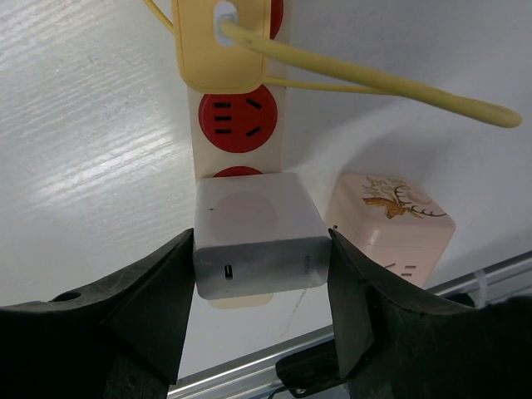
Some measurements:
Consider two claims. First: the yellow plug is farther from the lens than the cream power strip. Second: the cream power strip is farther from the lens than the yellow plug. Which one is wrong, the second claim or the first claim?
The first claim.
Rotate the picture so its right edge becomes the top. Is the pink cube adapter now below or above the white charger block at pixel <258, 229>?
Above.
Sorting the pink cube adapter and the white charger block at pixel <258, 229> by pixel x in descending order, which comes first, the pink cube adapter or the white charger block at pixel <258, 229>?
The pink cube adapter.
In a camera frame with z pointing forward, is the z-offset from the yellow plug to the cream power strip positive or negative?
Positive.
